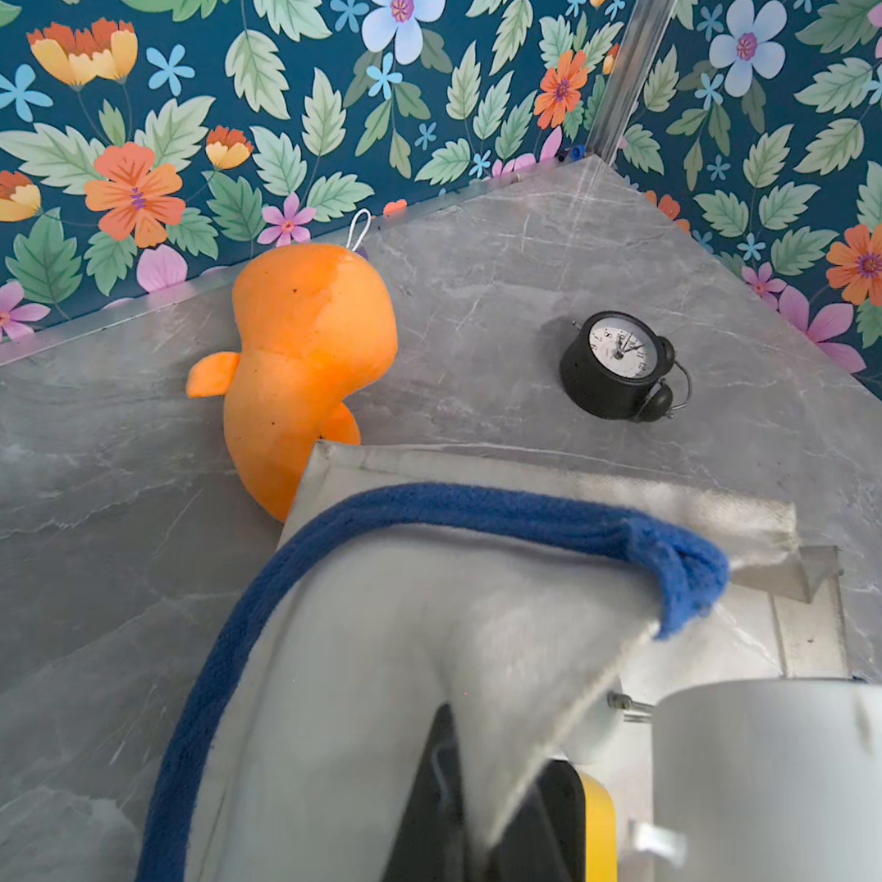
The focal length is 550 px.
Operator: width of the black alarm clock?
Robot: 0.114 m
